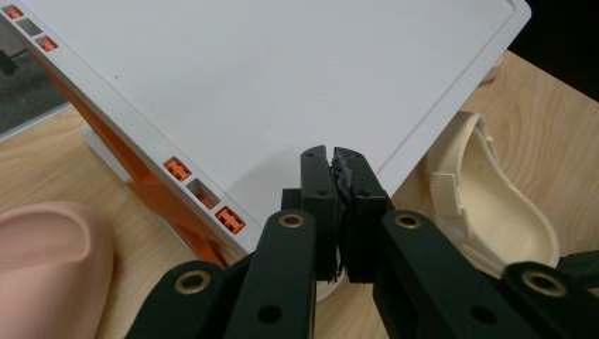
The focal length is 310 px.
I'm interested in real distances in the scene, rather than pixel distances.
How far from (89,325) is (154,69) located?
0.628 ft

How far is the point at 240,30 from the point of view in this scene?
0.15 meters

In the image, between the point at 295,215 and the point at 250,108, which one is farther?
the point at 250,108

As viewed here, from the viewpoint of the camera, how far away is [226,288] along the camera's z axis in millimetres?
59

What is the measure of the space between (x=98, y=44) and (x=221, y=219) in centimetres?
9.7

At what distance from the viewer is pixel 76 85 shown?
118mm

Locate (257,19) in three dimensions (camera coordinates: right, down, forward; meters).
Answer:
(-0.021, -0.076, 0.154)

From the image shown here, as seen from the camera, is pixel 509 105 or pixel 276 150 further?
pixel 509 105

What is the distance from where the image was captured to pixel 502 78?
0.44 m

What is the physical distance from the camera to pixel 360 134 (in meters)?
0.13

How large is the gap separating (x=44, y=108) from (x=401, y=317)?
1.35 m

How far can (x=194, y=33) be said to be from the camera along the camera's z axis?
14.3 centimetres

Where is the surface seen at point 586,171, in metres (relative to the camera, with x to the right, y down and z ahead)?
(0.347, 0.002, 0.368)

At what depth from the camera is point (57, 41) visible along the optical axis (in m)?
0.13

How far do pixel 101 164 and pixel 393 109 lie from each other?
10.72 inches

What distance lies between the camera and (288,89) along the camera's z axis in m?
0.14

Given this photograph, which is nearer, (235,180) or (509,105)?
(235,180)
